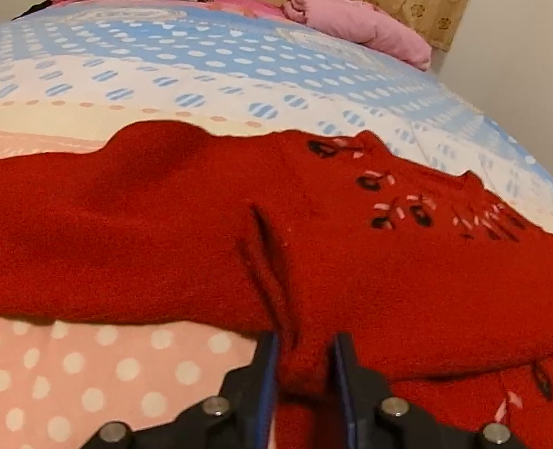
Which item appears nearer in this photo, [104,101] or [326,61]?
[104,101]

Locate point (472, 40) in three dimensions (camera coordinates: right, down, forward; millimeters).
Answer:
(1089, -1097, 1504)

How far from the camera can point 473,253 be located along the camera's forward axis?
0.23 meters

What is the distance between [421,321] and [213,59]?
466 millimetres

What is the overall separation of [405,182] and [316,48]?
1.997 ft

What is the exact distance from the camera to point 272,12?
3.931 feet

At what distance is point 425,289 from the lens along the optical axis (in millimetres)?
176

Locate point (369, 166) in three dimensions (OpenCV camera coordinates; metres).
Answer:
(0.083, -0.053, 0.294)

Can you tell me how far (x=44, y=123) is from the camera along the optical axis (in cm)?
23.3

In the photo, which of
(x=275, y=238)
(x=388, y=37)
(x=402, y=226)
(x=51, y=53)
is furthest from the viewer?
(x=388, y=37)

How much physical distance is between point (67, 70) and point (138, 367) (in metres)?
0.38

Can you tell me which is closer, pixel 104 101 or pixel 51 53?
pixel 104 101

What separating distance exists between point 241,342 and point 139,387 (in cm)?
4.7

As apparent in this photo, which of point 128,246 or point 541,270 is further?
point 541,270

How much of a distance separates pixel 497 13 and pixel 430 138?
5.906 feet

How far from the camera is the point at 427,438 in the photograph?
0.06 meters

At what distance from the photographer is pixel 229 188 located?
0.21 meters

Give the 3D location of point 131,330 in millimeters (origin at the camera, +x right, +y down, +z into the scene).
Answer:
(-63, 44, 130)

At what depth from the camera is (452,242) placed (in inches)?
9.17

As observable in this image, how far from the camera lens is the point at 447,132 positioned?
478 millimetres

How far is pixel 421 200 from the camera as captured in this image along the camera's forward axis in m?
0.28

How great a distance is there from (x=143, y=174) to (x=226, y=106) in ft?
0.51

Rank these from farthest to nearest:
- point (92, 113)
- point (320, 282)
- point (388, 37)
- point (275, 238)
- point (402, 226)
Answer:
1. point (388, 37)
2. point (92, 113)
3. point (402, 226)
4. point (275, 238)
5. point (320, 282)
